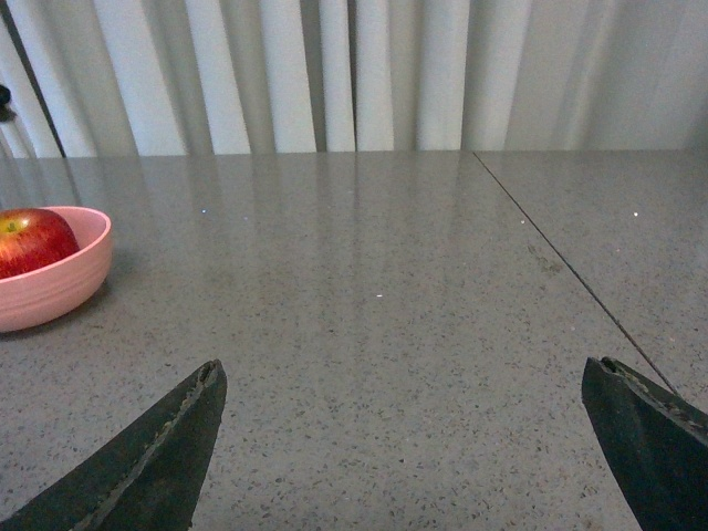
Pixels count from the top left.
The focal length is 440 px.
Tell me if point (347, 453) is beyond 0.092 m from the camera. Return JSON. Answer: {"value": true}
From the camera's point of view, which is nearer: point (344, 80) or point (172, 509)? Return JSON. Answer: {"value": "point (172, 509)"}
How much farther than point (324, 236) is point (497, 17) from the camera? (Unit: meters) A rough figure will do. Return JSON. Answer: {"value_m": 0.18}
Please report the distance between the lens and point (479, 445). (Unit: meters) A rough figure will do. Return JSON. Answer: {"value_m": 0.23}
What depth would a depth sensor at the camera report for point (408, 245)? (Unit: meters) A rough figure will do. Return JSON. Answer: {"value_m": 0.43}
